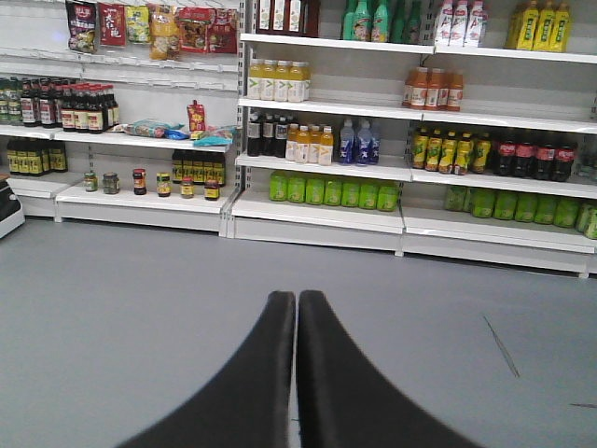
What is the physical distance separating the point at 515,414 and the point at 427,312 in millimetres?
553

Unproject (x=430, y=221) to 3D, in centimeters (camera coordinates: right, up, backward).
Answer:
(70.5, -5.6, -241.5)

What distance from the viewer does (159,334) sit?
164.6 cm

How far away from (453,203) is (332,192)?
0.686 metres

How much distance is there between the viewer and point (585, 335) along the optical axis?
1.816 m

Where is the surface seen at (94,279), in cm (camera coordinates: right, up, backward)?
(-85.1, -29.1, -197.5)

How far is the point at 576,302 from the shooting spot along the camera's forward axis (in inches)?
80.53

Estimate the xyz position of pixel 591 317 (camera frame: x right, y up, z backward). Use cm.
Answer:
(123.5, -44.5, -193.7)

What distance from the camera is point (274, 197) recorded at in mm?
2551

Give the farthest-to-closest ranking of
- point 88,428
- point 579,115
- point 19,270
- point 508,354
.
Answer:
point 579,115 → point 19,270 → point 508,354 → point 88,428

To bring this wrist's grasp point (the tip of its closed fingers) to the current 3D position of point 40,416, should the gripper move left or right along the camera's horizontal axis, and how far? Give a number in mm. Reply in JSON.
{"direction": "left", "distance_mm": 696}

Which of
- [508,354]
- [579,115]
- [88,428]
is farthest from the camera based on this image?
[579,115]

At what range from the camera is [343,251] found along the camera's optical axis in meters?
2.384

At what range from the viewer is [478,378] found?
1535 millimetres

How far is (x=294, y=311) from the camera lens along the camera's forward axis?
104 millimetres

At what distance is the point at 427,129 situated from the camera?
7.903ft

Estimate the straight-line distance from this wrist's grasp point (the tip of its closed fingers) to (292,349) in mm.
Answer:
25

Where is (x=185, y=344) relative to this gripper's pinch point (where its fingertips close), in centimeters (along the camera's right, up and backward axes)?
(-38.0, -43.2, -147.9)

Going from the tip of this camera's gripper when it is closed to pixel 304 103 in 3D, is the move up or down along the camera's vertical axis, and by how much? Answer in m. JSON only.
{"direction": "up", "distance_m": 0.565}

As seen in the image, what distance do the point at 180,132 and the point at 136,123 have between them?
30.1 centimetres

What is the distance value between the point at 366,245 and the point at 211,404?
7.679ft

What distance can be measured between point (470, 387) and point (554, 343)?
19.70 inches

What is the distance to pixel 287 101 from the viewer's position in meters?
2.271

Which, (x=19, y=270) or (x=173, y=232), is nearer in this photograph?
(x=19, y=270)

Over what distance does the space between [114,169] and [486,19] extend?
2.171 metres

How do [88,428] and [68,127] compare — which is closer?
[88,428]

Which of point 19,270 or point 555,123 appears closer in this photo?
point 19,270
